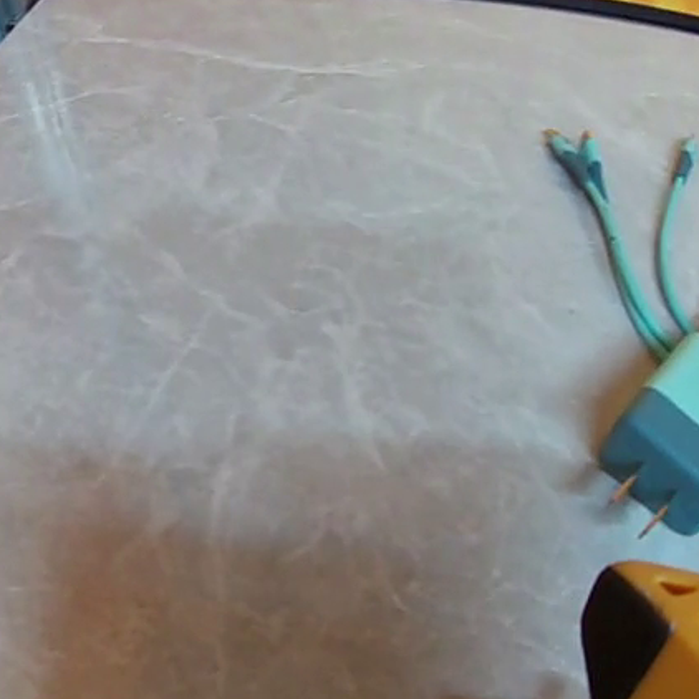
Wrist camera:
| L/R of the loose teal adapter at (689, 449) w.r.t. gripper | right |
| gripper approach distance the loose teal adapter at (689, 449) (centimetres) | 5.3 |
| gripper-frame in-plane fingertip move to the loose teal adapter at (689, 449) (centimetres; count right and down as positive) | [10.6, 2.9] |
